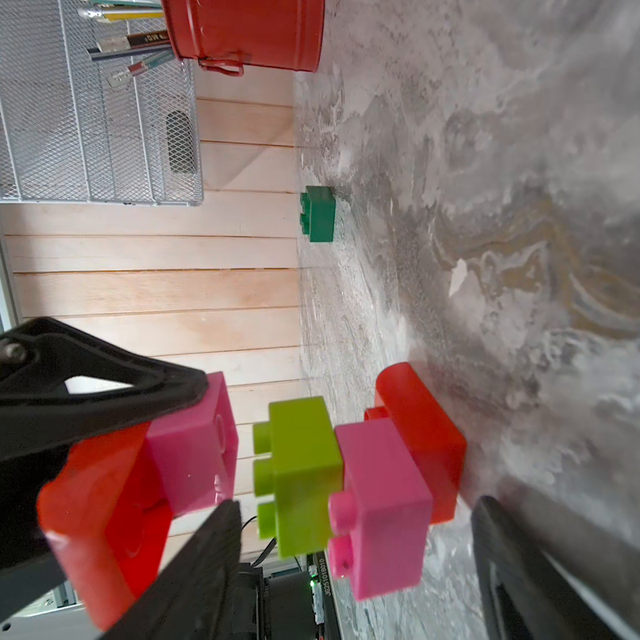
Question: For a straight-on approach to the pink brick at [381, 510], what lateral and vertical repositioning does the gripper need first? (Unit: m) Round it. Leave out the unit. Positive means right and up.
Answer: (+0.00, +0.01)

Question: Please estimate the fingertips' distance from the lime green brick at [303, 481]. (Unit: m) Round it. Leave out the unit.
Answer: 0.02

